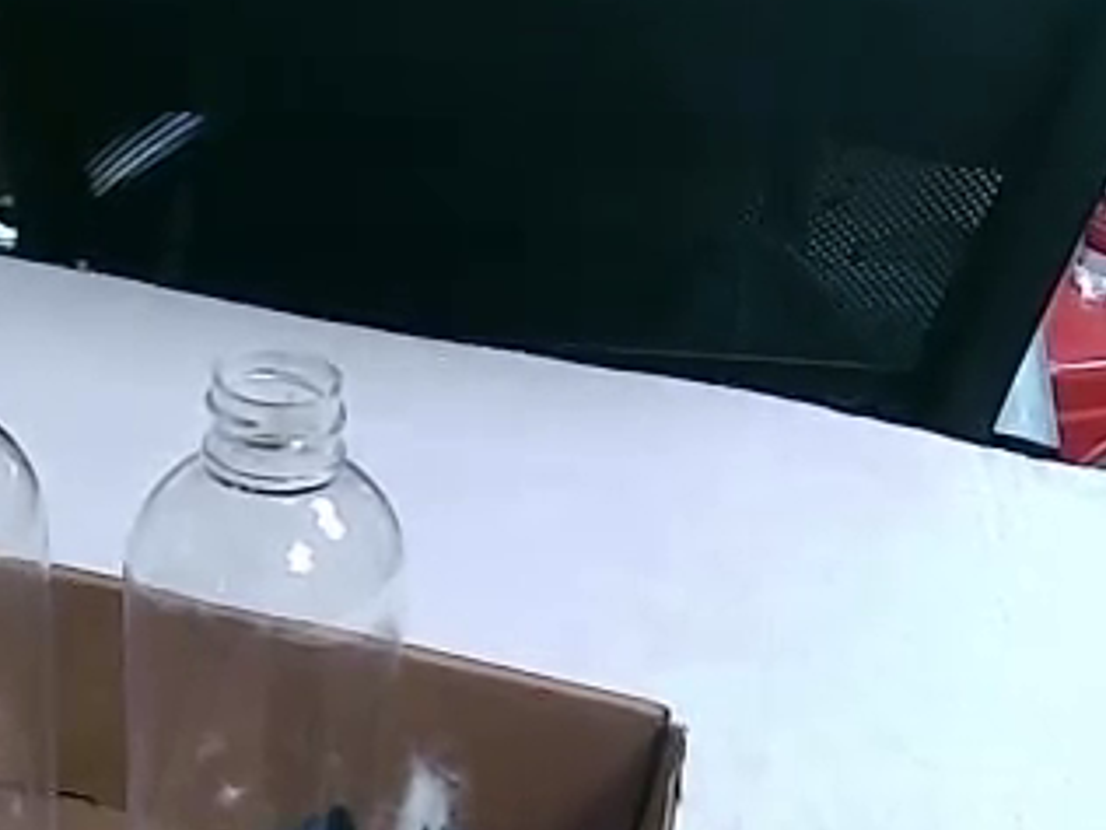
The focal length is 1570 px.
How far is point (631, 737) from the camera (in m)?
0.278
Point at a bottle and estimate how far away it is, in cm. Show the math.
Position in the image: (267, 544)
Opposite edges: (127, 628), (400, 628)
Span in pixels = 400 - 127 = 273 px
Real span ≈ 4.2 cm
Distance from the camera = focal length * real span / span in pixels = 1570 * 4.2 / 273 = 24.2 cm
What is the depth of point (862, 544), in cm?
42.8
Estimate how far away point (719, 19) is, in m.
0.623
